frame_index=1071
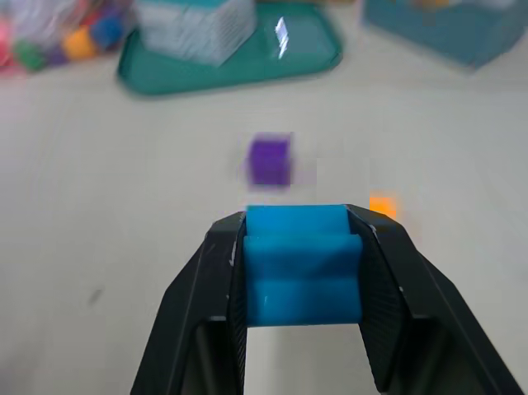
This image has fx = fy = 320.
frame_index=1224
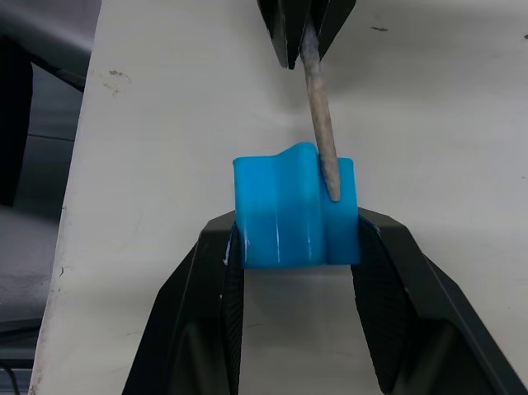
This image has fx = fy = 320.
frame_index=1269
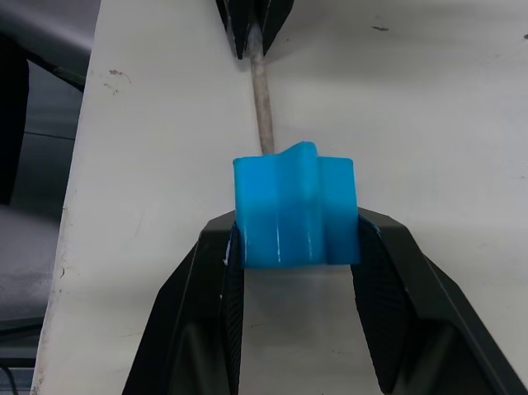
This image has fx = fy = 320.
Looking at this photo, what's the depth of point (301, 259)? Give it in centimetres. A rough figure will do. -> about 8 cm
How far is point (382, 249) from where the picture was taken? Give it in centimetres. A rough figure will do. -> about 7 cm
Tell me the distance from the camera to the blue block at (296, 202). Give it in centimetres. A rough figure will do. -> about 8 cm
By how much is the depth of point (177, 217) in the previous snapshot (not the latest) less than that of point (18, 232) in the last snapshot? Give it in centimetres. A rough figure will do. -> 14 cm
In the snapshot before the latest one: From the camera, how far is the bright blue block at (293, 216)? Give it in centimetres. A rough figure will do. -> about 8 cm
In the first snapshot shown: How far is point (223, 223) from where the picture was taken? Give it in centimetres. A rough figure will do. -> about 8 cm
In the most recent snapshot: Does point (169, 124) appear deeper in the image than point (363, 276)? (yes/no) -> yes
